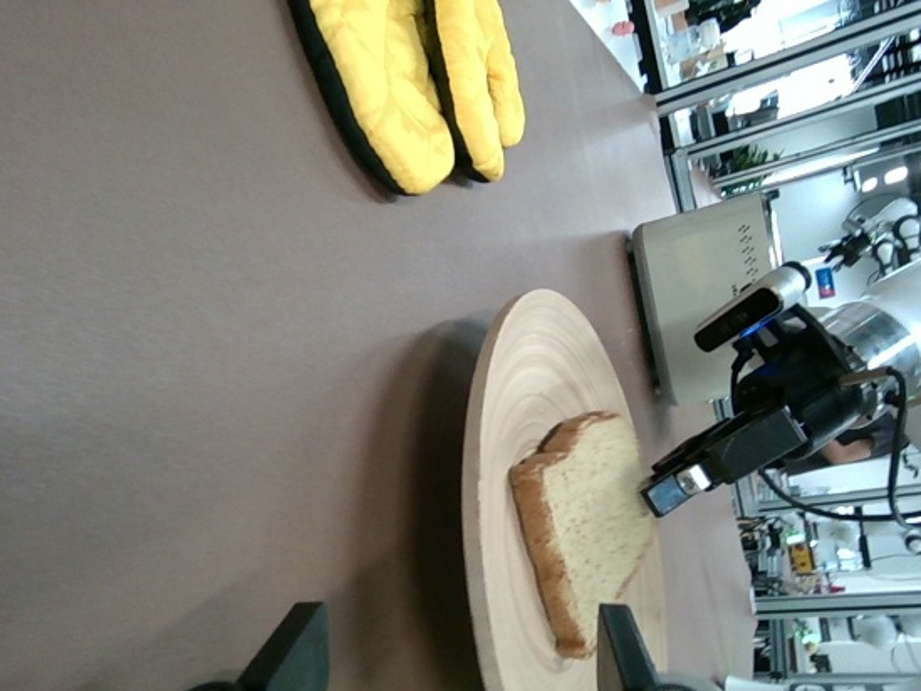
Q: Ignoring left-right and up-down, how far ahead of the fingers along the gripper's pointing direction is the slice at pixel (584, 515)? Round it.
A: 21cm forward.
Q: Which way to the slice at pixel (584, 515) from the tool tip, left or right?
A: It's right for the slice at pixel (584, 515).
